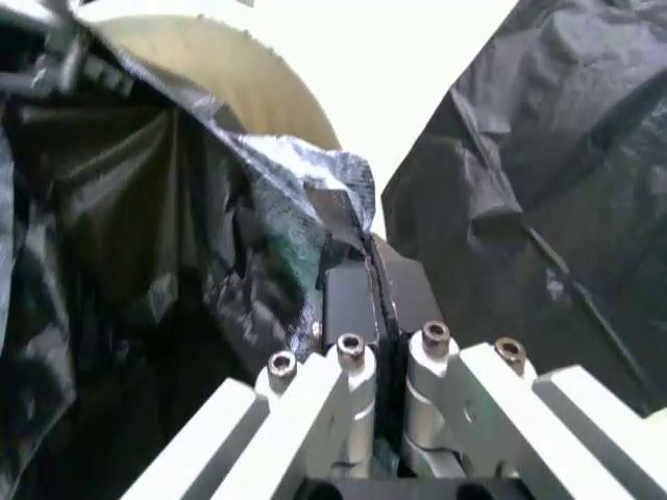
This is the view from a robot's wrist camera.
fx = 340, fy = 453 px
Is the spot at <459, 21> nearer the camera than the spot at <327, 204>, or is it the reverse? The spot at <327, 204>.
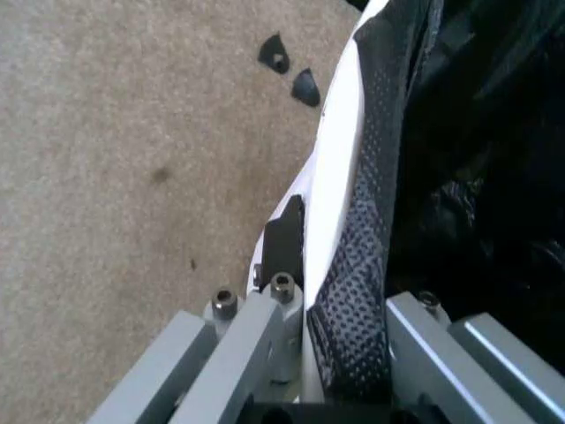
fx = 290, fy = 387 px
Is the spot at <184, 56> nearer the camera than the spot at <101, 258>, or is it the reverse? The spot at <101, 258>.
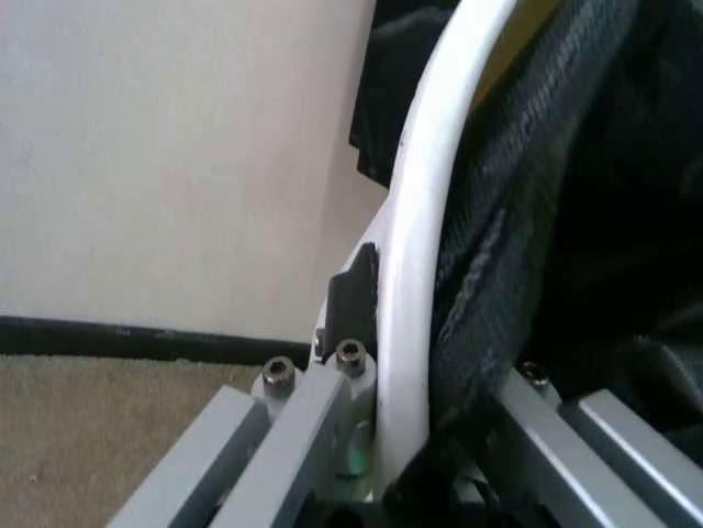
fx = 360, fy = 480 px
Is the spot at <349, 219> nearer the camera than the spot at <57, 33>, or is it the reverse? The spot at <57, 33>.
